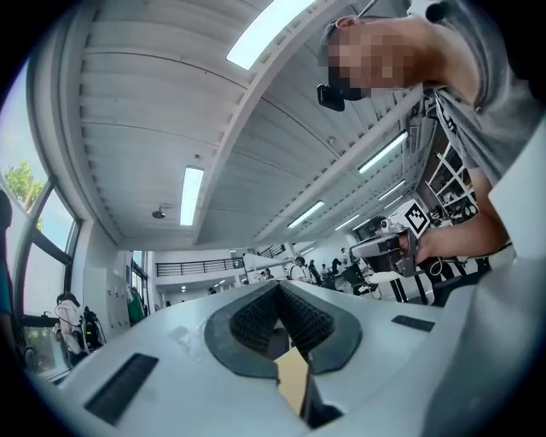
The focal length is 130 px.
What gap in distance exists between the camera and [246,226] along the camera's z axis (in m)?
3.398

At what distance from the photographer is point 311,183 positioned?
8.756 feet

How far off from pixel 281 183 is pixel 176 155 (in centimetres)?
176.0

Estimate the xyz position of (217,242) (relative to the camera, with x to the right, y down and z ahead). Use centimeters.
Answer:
(-160.6, 67.7, 338.5)

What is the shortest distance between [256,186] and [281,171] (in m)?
0.505

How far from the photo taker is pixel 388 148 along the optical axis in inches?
67.44

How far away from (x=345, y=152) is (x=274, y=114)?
61.97 inches

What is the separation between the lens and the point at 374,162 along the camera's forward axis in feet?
6.562

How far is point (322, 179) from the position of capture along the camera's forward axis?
2.491m

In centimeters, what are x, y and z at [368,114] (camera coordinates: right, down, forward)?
(149.8, -167.2, 146.7)

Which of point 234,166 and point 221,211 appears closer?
point 234,166

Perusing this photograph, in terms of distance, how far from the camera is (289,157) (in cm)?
190.7

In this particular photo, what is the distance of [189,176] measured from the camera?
1.206 metres

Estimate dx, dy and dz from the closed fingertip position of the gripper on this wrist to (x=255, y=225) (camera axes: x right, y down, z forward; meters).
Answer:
(-0.566, 0.146, 3.415)

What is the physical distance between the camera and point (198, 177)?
1.256 m

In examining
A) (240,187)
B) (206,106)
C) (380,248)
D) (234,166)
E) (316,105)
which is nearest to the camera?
(380,248)

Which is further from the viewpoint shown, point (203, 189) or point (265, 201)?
point (265, 201)

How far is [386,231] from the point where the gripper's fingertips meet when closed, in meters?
0.299

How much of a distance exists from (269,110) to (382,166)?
3405 millimetres

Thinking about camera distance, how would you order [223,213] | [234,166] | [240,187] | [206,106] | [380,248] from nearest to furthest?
1. [380,248]
2. [206,106]
3. [234,166]
4. [240,187]
5. [223,213]

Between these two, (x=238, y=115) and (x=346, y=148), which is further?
(x=346, y=148)

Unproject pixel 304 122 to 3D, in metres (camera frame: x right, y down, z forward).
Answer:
(0.385, -1.269, 1.452)

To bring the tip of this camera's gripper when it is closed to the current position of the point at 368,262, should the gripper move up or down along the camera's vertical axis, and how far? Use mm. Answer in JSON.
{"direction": "down", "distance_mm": 56}

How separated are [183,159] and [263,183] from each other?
1307 mm

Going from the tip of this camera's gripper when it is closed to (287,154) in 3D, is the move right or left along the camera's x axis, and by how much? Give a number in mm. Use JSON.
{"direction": "right", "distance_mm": 164}

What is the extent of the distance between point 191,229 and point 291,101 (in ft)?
9.853

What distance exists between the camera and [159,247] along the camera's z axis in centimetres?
230.4
